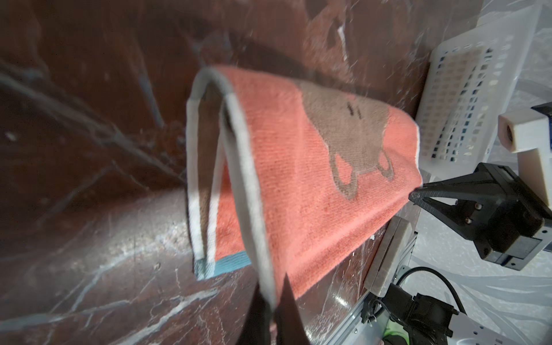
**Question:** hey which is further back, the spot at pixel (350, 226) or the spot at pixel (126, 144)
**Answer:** spot at pixel (350, 226)

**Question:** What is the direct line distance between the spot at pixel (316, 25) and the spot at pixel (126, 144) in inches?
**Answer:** 6.0

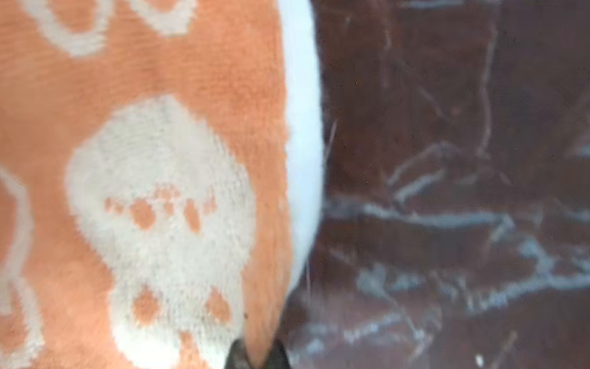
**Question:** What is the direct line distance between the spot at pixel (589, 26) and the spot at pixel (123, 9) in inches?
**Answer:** 3.8

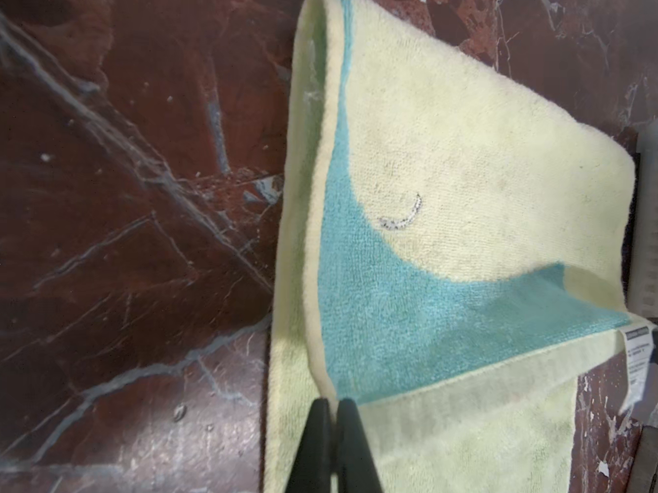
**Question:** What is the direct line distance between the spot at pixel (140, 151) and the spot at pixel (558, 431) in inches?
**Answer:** 12.2

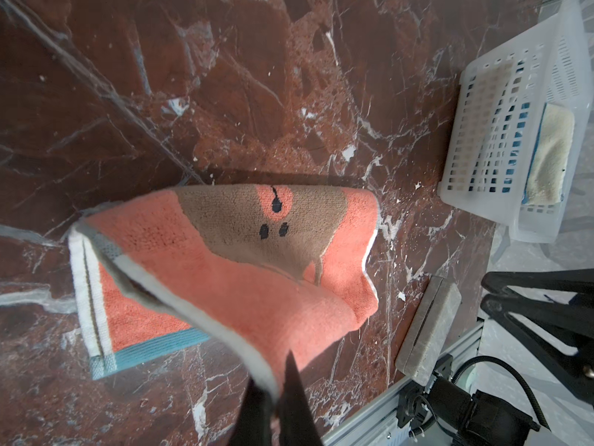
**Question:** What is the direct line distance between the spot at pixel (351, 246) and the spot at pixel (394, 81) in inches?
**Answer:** 7.4

